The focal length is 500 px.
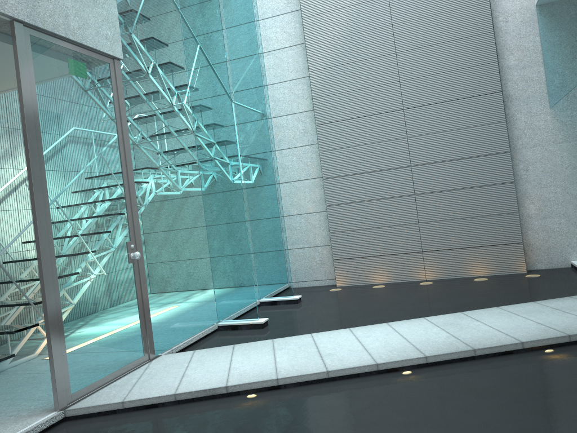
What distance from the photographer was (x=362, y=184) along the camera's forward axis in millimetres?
5577

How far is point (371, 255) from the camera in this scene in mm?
5549

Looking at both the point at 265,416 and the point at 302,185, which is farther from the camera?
the point at 302,185

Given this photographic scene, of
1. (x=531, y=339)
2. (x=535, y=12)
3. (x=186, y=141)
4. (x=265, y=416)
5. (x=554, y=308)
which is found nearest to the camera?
(x=265, y=416)

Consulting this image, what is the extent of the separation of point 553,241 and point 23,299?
197 inches

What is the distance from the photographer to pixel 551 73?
4.85 meters

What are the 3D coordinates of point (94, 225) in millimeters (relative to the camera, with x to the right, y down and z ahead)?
(-1165, 160, 2997)

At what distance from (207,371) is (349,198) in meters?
3.11

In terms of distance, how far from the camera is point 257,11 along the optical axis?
5111 millimetres

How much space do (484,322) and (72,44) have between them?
310 cm

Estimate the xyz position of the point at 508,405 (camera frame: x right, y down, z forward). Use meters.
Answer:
(0.93, 0.87, 2.11)

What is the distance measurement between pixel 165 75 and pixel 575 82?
328 cm

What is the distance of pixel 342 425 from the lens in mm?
2123

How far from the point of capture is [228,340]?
384 centimetres

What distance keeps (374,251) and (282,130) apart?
183cm

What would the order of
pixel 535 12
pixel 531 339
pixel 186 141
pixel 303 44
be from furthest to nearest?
pixel 303 44, pixel 535 12, pixel 186 141, pixel 531 339

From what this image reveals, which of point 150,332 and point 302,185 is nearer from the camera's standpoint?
point 150,332

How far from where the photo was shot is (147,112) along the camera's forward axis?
3.68 meters

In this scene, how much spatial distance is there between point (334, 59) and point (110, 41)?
9.61 feet

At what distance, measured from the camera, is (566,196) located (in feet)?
16.7

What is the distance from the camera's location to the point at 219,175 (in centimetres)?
424

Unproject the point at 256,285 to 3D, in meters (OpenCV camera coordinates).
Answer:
(-0.33, 0.89, 5.15)

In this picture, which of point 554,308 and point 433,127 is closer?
point 554,308
